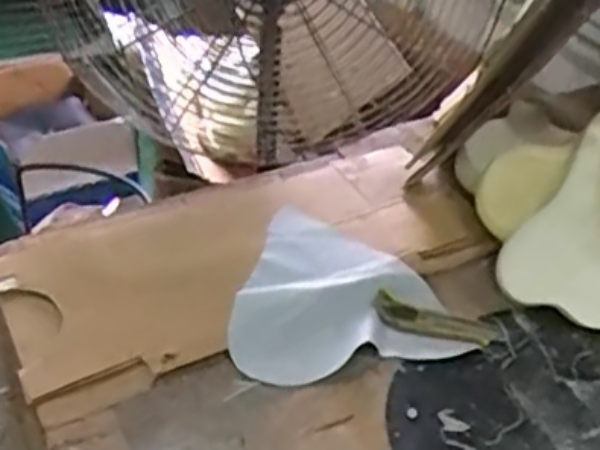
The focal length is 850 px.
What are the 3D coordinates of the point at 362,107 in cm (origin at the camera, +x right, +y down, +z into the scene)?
(10.5, -19.9, 143.6)

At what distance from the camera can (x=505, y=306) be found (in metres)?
1.017

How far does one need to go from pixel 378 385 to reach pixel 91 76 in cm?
85.2

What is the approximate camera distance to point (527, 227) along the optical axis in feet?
3.360

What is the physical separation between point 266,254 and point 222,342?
0.127 metres

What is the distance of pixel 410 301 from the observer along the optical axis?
1016mm

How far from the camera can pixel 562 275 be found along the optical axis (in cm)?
100.0

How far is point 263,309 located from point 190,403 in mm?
148

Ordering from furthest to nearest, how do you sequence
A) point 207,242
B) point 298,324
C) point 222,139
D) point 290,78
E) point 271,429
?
point 222,139 → point 290,78 → point 207,242 → point 298,324 → point 271,429

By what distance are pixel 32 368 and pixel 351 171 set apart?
0.512m

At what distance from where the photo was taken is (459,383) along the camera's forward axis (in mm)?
935

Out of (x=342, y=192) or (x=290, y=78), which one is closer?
(x=342, y=192)

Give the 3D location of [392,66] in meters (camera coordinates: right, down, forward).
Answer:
(0.153, -0.262, 1.404)

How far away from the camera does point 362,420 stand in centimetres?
89.1

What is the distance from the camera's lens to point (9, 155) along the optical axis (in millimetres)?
2389

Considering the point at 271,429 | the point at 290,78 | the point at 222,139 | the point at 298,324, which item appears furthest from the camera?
the point at 222,139

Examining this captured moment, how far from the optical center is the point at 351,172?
1.217 m

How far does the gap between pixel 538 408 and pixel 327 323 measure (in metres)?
0.252

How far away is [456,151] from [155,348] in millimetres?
491

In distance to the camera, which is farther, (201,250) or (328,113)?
(328,113)

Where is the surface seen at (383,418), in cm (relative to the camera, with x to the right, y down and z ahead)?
(8.8, 20.4, 89.5)

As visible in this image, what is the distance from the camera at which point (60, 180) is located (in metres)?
2.168
